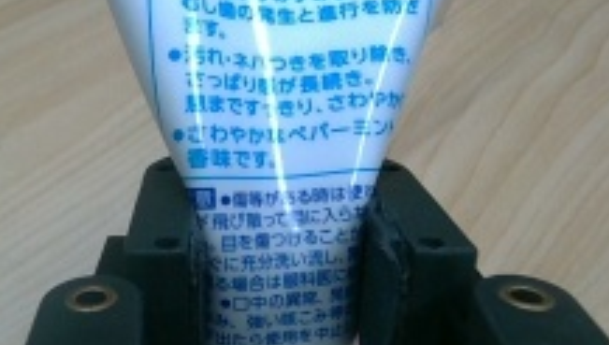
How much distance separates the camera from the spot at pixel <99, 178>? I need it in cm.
It's roughly 22.3 centimeters from the lens.
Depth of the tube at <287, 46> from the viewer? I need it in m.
Looks like 0.089 meters.
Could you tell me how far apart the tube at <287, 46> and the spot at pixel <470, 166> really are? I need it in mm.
Somewhere around 182 millimeters.
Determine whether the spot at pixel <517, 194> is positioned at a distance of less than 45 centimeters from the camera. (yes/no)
Yes
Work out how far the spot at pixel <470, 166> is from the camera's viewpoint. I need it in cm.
25.7 centimeters.
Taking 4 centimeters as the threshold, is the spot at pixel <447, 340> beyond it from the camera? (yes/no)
Yes
